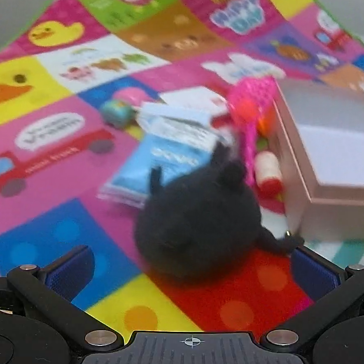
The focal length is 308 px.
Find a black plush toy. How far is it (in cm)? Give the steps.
Location: (197, 219)
Edges: (136, 246), (255, 197)
Span in the image = sqrt((255 - 136)**2 + (246 - 197)**2) = 129 px
True span ~ 8.6 cm
Depth = focal length * true span / span in the image = 308 * 8.6 / 129 = 20.5 cm
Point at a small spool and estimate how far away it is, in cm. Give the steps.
Location: (266, 172)
Edges: (254, 174), (281, 172)
Span in the image = sqrt((281 - 254)**2 + (174 - 172)**2) = 27 px
True span ~ 2.6 cm
Depth = focal length * true span / span in the image = 308 * 2.6 / 27 = 29.7 cm
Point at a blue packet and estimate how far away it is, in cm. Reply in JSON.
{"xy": [157, 157], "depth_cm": 26.1}
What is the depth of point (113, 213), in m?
0.261
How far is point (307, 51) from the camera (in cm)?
66.0
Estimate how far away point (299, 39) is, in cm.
68.9
